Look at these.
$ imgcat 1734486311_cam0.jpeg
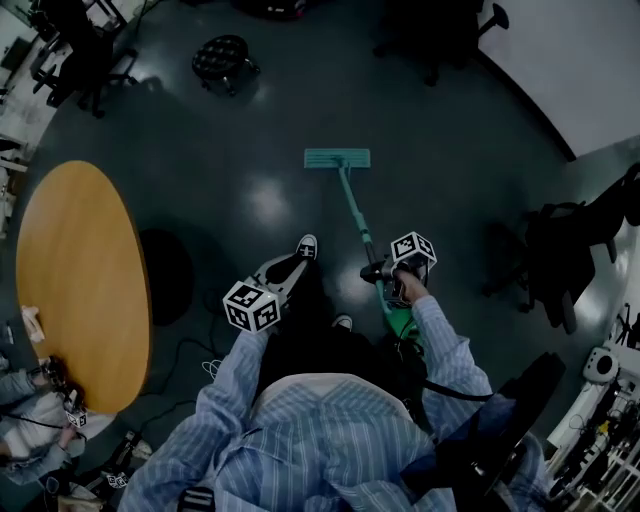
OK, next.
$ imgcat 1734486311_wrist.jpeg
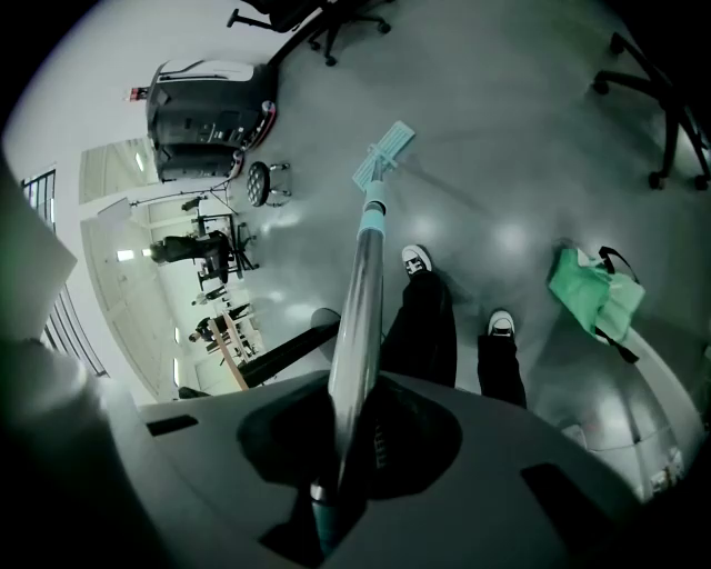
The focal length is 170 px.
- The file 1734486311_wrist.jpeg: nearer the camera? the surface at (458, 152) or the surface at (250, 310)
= surface at (458, 152)
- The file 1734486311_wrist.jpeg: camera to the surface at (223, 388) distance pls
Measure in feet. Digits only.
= 15.2
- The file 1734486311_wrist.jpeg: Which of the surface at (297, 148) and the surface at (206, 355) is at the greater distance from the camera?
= surface at (206, 355)
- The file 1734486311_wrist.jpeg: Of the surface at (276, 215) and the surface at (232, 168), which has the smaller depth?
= surface at (276, 215)
